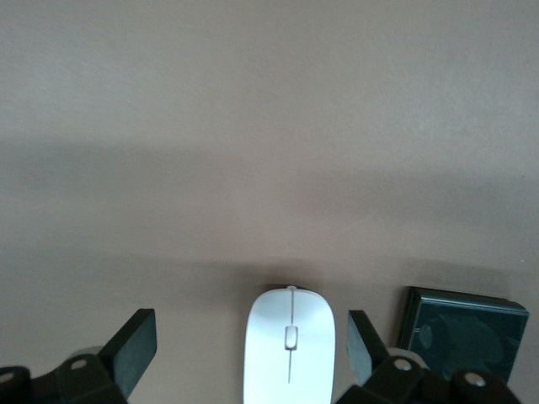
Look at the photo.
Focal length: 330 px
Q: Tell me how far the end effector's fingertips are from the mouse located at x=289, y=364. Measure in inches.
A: 2.1 inches
